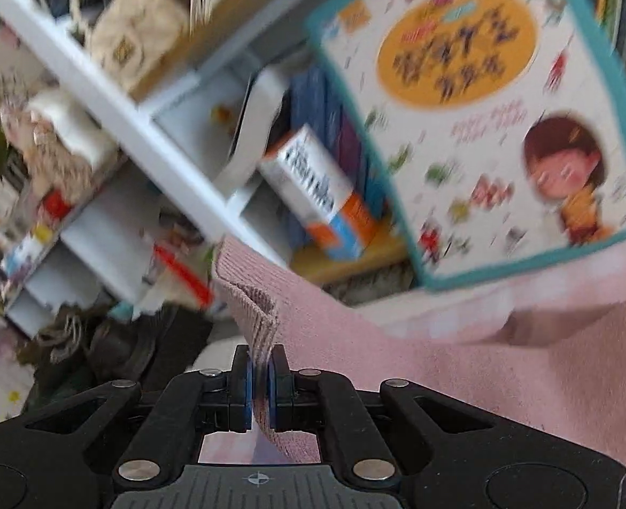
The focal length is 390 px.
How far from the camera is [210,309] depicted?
0.680m

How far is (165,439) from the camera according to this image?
2.40 inches

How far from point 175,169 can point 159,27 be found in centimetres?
15.1

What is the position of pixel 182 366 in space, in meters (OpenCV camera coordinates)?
(-0.200, 0.174, 0.578)

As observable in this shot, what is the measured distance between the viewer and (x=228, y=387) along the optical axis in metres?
0.096

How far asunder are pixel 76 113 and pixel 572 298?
0.554m

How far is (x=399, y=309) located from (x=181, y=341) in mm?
365

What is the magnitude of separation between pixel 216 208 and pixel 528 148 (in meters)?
0.314

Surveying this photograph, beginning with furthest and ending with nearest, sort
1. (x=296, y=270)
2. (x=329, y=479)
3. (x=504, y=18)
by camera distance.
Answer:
(x=296, y=270) > (x=504, y=18) > (x=329, y=479)

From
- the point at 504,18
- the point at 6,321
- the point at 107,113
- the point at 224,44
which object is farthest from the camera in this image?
the point at 6,321

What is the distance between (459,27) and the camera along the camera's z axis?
0.268m

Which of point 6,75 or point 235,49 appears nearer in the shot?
point 235,49

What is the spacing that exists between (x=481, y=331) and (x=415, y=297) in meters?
0.098

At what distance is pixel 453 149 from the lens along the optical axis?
0.316m

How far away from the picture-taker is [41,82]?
42.9 cm

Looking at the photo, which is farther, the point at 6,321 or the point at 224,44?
the point at 6,321

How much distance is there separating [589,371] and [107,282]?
31.06 inches

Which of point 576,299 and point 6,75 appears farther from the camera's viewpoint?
point 6,75

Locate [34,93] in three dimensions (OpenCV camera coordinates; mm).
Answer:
(-364, -222, 407)

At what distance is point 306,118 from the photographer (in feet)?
1.392

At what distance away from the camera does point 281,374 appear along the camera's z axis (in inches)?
4.07

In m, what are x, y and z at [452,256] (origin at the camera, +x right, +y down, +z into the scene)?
(0.129, 0.001, 0.352)

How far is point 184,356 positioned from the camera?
23.24 inches
